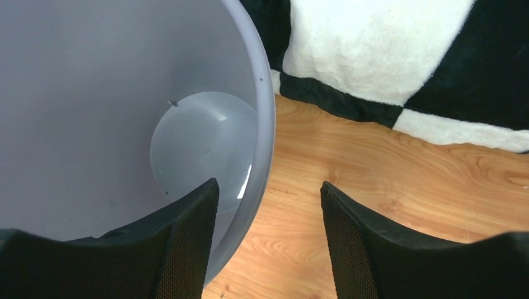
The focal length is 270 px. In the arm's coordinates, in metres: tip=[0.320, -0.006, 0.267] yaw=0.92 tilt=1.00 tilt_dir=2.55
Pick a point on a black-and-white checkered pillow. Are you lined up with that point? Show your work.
Black-and-white checkered pillow: at (412, 65)
Going straight down, the gripper lands at: (286, 185)
Error right in the image ≈ 0.121 m
Error up in the image ≈ 0.110 m
Image right, in the arm's axes = (cos(yaw), sin(yaw)) = (cos(0.92), sin(0.92)) = (0.606, 0.796)
Image up, in the arm's axes = (-sin(yaw), cos(yaw)) = (-0.796, 0.606)
Move = error right * image right + error up * image up = 0.121 * (0.606, 0.796) + 0.110 * (-0.796, 0.606) = (-0.014, 0.163) m
New position = tip + move = (0.320, -0.006) + (-0.014, 0.163) = (0.306, 0.157) m
Distance to move = sqrt((-0.014)^2 + 0.163^2) = 0.164 m
Lined up (within 0.02 m)? 0.164 >= 0.02, so no
